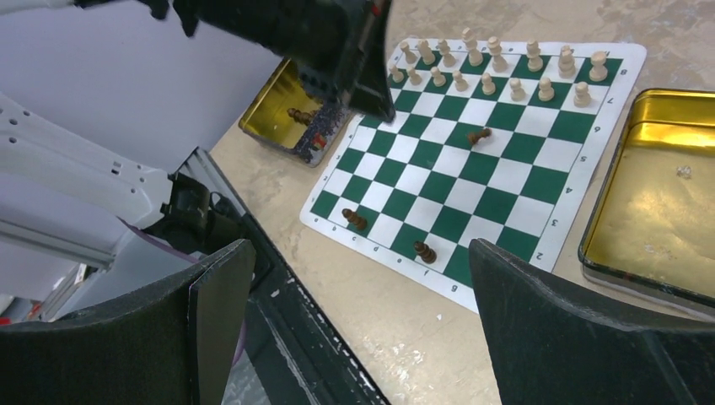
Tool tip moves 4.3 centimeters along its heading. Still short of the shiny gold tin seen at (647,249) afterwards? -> Yes.
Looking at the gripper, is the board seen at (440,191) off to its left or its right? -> Looks like right.
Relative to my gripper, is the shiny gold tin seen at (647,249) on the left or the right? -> Right.
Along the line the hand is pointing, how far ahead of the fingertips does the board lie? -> Close to 20.7 centimeters.
